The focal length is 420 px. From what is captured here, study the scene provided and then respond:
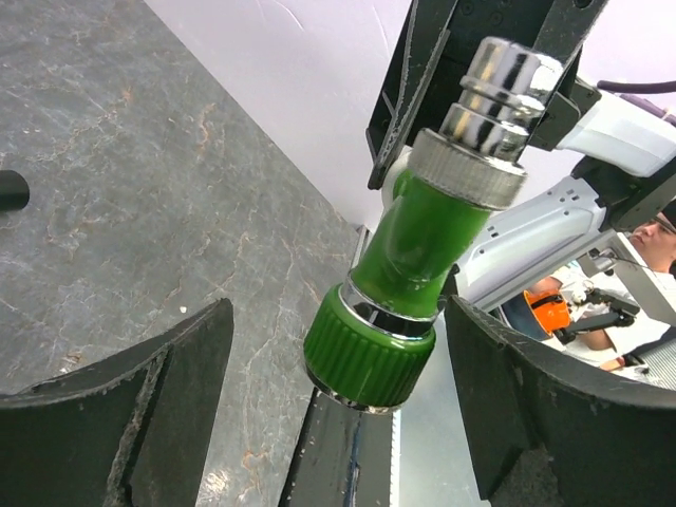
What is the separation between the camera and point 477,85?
77mm

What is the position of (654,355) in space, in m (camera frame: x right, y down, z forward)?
(2.069, 0.672, 2.729)

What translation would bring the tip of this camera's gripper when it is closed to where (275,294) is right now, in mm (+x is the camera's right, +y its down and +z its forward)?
(-77, 26, 321)

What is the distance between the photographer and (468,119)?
7.8 centimetres

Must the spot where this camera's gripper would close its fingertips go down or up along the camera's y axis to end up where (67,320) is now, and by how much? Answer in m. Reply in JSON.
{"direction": "down", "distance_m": 0.025}

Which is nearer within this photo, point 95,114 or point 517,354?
point 517,354

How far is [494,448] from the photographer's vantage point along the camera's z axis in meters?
0.10

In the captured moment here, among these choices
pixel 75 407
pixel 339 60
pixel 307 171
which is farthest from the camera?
pixel 307 171

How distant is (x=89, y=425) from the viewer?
0.212 ft

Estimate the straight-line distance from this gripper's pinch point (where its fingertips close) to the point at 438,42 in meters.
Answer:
0.13

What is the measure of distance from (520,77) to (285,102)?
73.9 cm

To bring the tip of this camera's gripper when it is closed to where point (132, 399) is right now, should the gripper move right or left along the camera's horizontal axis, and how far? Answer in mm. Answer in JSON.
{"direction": "left", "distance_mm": 38}

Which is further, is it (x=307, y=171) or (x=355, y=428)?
(x=307, y=171)

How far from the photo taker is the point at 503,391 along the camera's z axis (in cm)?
9.5

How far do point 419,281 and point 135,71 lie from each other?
1.860 feet

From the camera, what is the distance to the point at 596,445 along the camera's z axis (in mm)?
61

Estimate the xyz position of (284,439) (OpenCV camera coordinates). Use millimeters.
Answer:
(-51, 158, 351)

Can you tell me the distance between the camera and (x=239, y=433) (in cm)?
31.9

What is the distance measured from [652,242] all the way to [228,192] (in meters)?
1.28

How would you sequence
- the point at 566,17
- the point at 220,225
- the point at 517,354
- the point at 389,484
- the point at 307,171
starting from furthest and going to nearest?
1. the point at 307,171
2. the point at 220,225
3. the point at 389,484
4. the point at 566,17
5. the point at 517,354

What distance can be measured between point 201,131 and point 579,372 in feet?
1.88

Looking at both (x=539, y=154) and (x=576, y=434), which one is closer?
(x=576, y=434)

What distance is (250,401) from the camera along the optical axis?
1.141 ft

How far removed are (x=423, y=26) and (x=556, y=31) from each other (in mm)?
59

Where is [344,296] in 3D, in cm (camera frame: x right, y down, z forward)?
(0.0, 1.2, 12.1)

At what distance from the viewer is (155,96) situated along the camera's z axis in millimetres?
527
